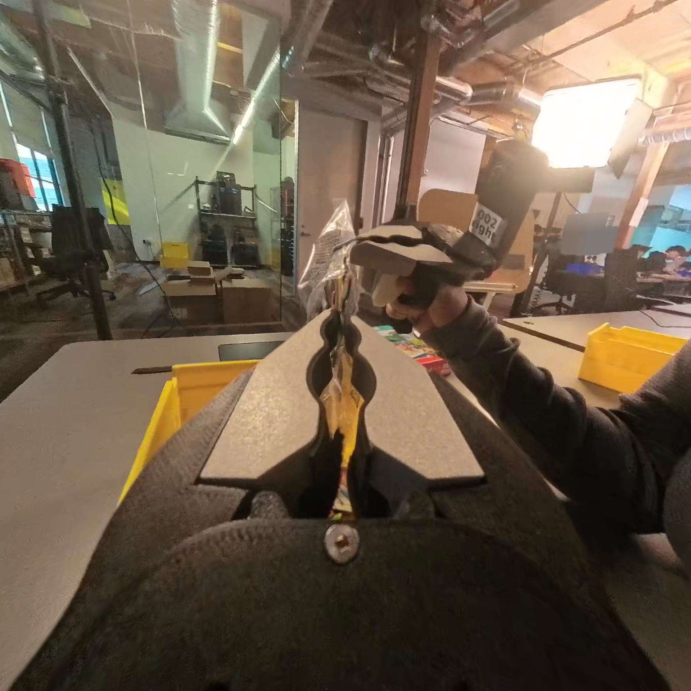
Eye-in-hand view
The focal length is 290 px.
Along the viewing direction, how far away is the grey counter at (75, 430)?
about 0.35 meters
Along the viewing direction, how far away is the surface at (669, 215)?
about 4.73 meters
Along the viewing direction, how far away is the surface at (347, 388)?
about 0.17 meters
Along the viewing direction, how far away is the surface at (197, 63)?
about 3.64 meters
Along the viewing direction, how far away is the surface at (315, 68)?
about 3.04 meters
